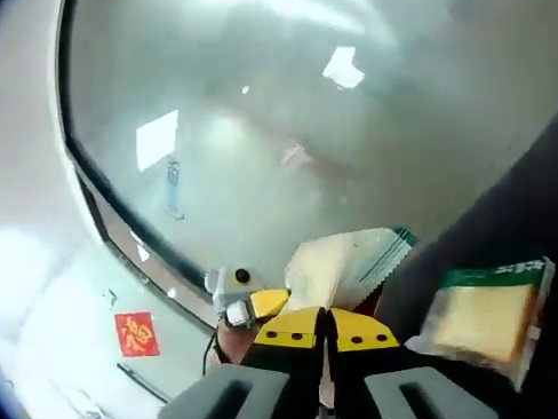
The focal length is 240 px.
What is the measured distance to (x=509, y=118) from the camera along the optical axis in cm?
19.2

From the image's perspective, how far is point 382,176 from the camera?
339mm

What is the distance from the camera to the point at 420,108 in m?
0.253

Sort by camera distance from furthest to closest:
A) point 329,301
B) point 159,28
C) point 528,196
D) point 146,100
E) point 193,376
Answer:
point 193,376, point 146,100, point 159,28, point 528,196, point 329,301

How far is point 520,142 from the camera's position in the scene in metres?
0.197

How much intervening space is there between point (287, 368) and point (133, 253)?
6.246 ft

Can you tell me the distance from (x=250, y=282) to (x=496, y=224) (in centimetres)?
36.1

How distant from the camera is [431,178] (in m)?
0.301

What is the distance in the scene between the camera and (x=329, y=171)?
1.226ft

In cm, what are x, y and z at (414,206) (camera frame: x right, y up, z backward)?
(21.5, 0.2, -34.2)

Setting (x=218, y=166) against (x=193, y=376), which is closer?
(x=218, y=166)

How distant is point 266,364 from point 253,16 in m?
0.391

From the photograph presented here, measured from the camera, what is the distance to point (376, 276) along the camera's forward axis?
0.375ft

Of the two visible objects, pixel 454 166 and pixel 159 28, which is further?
pixel 159 28

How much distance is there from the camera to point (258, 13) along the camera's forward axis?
0.266m

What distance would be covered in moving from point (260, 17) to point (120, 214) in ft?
3.276

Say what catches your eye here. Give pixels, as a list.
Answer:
- red square sign [136,333]
- glass wall [401,118]
- bread packet [487,318]

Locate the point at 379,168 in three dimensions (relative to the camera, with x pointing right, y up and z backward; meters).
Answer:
(0.148, 0.060, -0.333)
